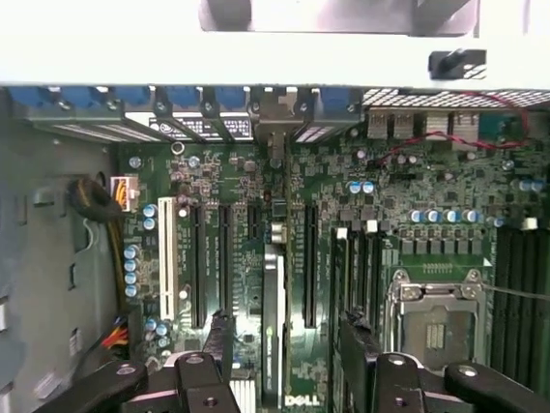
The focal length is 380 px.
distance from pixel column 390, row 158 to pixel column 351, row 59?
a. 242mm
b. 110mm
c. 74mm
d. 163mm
d
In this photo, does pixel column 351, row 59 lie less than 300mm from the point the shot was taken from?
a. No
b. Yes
b
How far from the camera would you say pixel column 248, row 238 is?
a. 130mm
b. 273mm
b
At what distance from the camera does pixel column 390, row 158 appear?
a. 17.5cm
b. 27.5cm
b
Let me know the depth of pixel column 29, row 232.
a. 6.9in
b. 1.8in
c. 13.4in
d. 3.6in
a
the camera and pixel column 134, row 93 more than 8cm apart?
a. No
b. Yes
b
